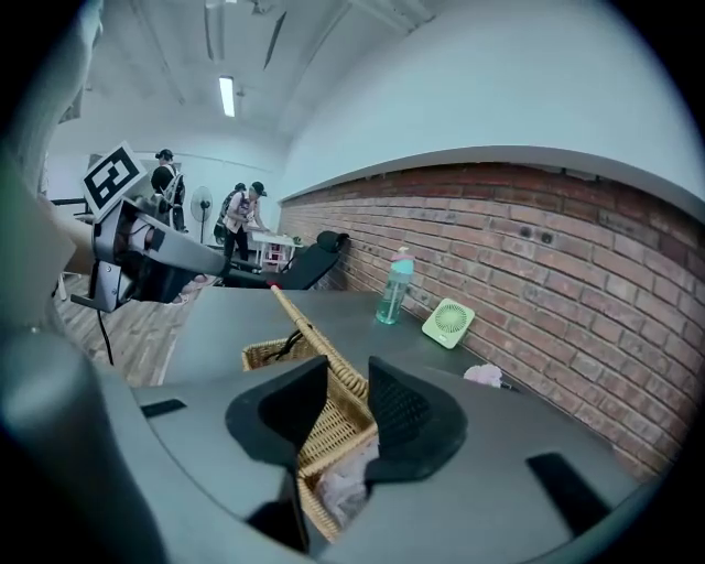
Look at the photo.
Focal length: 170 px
Guess how far the box at (256, 356) is from the lens.
(1) 3.5 inches
(2) 8.3 inches
(3) 12.8 inches
(4) 5.4 inches
(2)
Guess how far the surface at (278, 213) is from the lens.
(1) 109.9 inches
(2) 77.9 inches
(3) 55.2 inches
(4) 155.0 inches
(4)
Guess how far the surface at (219, 209) is from the lens.
(1) 126.0 inches
(2) 244.1 inches
(1)
Guess how far the surface at (366, 169) is from the lens.
(1) 16.0 inches
(2) 35.0 inches
(3) 76.6 inches
(4) 167.7 inches
(2)
Guess how far the surface at (290, 171) is from the lens.
(1) 110.7 inches
(2) 1001.1 inches
(3) 230.6 inches
(4) 480.4 inches
(1)
Guess how far the surface at (455, 197) is from the lens.
(1) 23.0 inches
(2) 14.3 inches
(1)
Distance of the surface at (409, 377) from the lens?
(1) 5.6 inches
(2) 3.1 inches
(3) 1.7 inches
(2)
